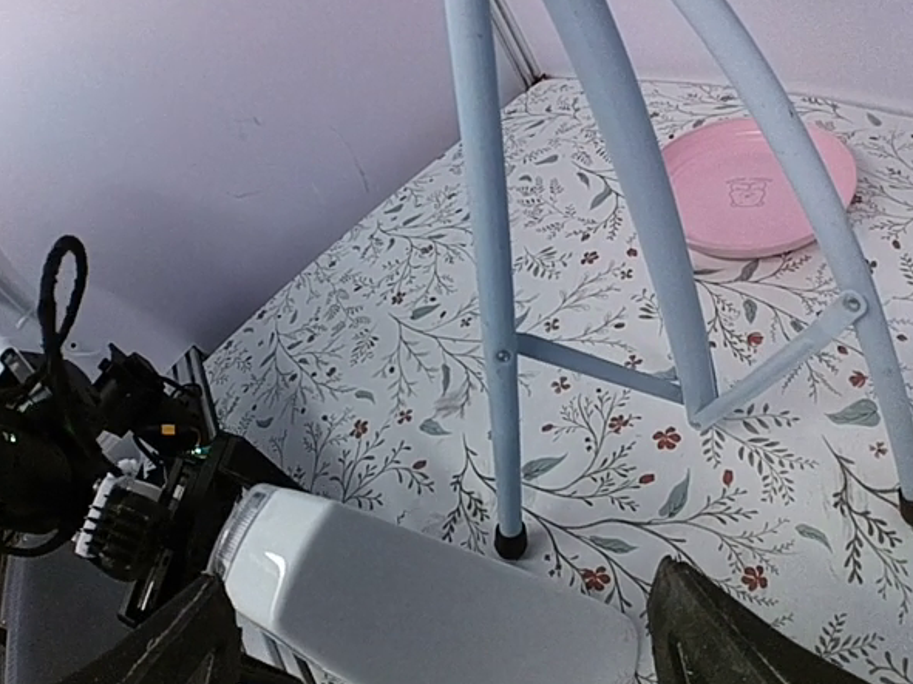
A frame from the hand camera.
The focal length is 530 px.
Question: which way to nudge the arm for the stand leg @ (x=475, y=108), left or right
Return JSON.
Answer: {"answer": "right"}

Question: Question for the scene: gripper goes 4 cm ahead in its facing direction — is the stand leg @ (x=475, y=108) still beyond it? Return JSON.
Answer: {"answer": true}

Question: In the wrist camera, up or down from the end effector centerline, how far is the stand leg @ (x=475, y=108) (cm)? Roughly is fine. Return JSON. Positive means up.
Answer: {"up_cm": 9}

